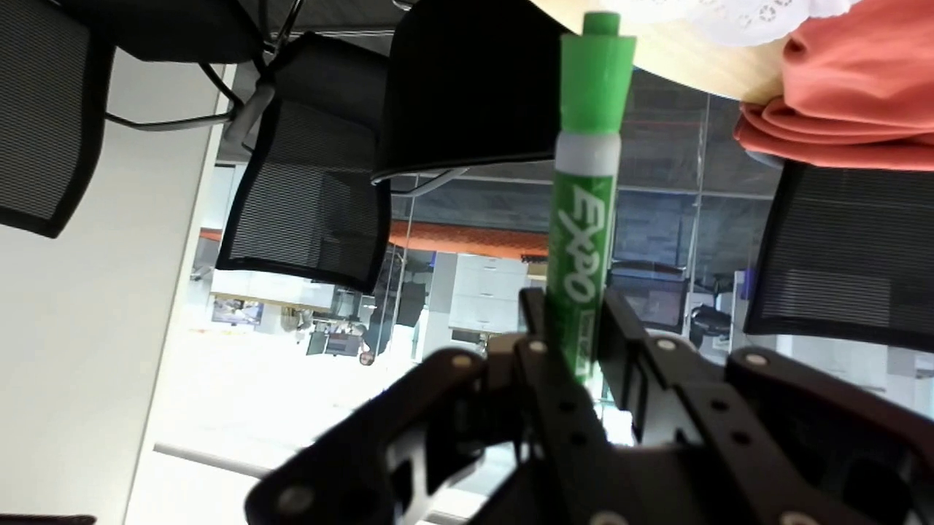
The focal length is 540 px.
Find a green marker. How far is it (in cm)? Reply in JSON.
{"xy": [598, 52], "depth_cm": 12.3}
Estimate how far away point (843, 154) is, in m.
0.522
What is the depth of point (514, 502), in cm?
8.4
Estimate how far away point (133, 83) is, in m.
1.625
